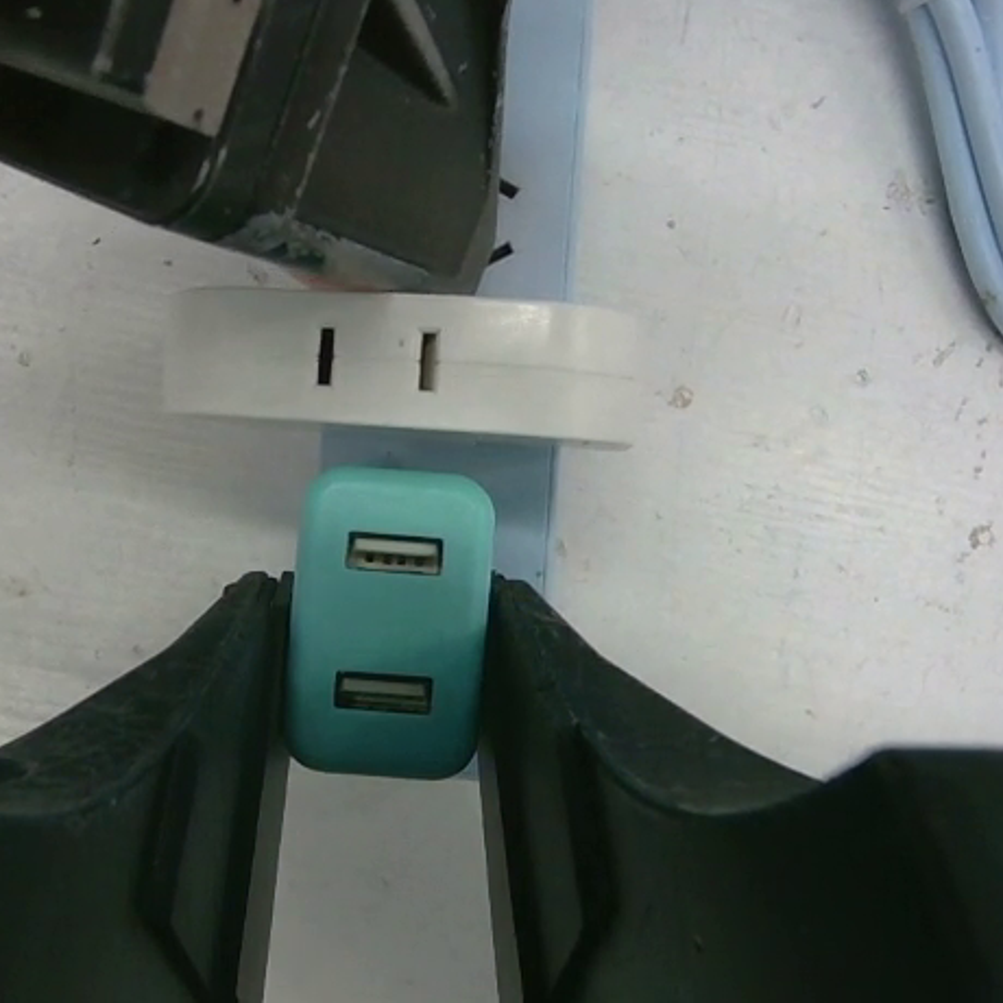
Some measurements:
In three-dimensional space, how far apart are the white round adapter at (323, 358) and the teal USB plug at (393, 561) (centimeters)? about 2.9 cm
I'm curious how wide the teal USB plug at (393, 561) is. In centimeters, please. about 2.6 cm
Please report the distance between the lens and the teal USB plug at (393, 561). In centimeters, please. about 12.7 cm
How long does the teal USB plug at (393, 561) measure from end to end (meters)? about 0.041 m
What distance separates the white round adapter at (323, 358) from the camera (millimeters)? about 131 mm
